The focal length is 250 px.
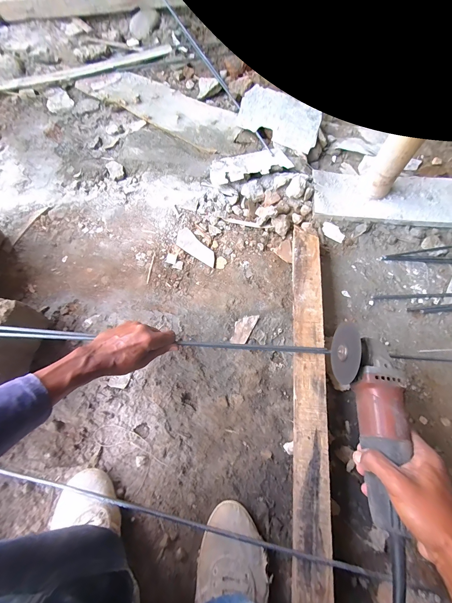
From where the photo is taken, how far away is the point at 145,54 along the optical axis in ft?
2.949

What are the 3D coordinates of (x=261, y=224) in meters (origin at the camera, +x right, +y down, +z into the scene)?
(0.090, -0.193, 0.641)

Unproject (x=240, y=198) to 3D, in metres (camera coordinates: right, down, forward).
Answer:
(0.037, -0.271, 0.668)

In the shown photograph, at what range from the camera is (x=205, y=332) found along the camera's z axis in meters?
0.551

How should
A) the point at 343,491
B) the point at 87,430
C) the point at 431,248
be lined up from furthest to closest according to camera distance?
the point at 431,248
the point at 87,430
the point at 343,491

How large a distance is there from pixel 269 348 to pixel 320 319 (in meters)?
0.125

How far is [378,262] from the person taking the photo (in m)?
0.634

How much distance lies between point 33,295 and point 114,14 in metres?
1.092

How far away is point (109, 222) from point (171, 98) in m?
0.474

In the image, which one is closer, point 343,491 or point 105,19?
point 343,491

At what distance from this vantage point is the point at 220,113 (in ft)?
2.511

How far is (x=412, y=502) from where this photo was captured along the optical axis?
28.5 centimetres

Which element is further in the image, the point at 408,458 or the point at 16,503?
the point at 16,503

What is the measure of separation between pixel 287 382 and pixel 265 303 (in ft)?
0.587

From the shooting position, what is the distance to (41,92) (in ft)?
2.673

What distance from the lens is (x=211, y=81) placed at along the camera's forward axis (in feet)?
2.665

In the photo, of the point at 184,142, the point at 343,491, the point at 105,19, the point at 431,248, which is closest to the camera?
the point at 343,491

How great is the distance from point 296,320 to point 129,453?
0.430 m

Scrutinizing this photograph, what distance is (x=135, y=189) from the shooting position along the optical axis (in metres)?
0.680

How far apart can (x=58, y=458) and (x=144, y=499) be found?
7.89 inches

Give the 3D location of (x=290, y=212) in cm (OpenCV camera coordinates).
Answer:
(16.8, -23.1, 66.3)

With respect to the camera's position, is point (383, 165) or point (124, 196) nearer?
point (383, 165)

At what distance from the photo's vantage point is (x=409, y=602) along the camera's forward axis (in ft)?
1.319
